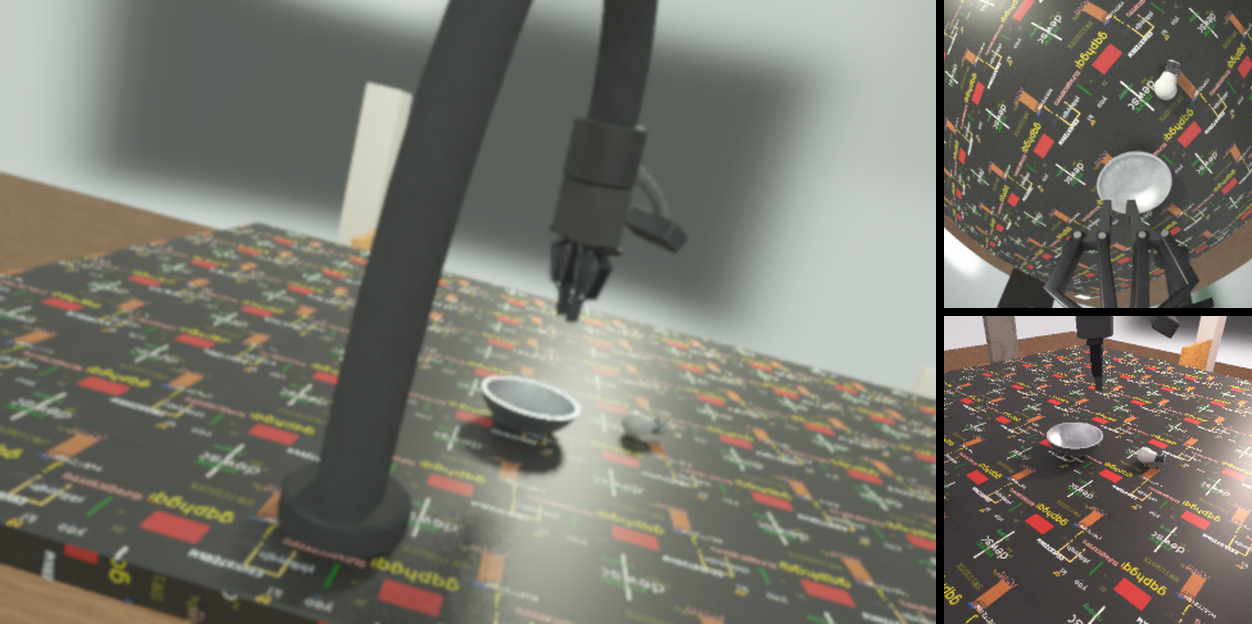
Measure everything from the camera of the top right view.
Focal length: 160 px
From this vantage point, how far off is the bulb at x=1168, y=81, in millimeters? 155 mm
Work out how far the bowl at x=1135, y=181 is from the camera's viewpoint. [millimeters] 235 mm
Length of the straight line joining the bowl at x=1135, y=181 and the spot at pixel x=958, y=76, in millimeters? 359 mm
